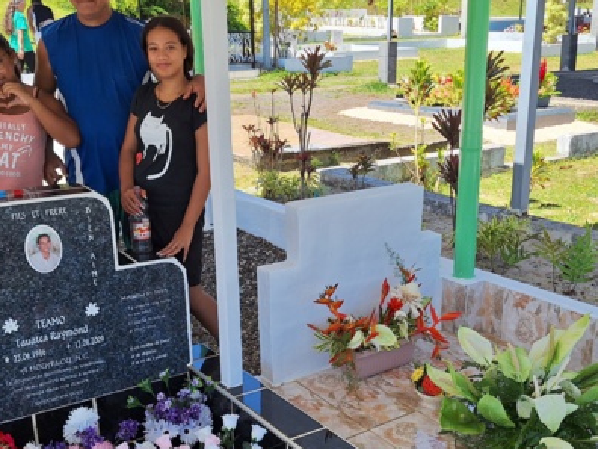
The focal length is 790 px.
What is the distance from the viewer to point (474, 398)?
10.9 feet

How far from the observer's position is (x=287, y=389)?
13.3 feet

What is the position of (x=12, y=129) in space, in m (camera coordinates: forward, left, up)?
(3.98, 1.40, 0.46)

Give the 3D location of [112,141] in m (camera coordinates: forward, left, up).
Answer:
(4.16, 0.96, 0.42)

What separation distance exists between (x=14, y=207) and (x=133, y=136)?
77 cm

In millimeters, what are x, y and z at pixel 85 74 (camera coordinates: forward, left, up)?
(4047, 1061, 736)

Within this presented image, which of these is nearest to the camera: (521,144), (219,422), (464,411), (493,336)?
(464,411)

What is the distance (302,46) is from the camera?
78.6 ft

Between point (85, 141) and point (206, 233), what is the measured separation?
10.1ft

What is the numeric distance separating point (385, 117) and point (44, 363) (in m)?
11.1

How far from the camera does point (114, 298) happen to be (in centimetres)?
383

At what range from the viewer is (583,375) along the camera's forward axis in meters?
3.38

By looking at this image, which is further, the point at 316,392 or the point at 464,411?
the point at 316,392

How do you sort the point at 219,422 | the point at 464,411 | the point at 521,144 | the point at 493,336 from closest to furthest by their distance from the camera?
the point at 464,411, the point at 219,422, the point at 493,336, the point at 521,144

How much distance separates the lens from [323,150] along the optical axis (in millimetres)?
10111

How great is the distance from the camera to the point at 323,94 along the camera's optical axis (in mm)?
17989

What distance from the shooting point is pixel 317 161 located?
965 cm

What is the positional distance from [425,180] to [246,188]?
7.48ft

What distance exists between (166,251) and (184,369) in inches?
24.2

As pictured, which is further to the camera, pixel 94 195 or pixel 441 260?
pixel 441 260

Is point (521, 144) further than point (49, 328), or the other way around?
point (521, 144)

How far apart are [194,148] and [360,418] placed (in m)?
1.56

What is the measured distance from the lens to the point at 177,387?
4.07 m
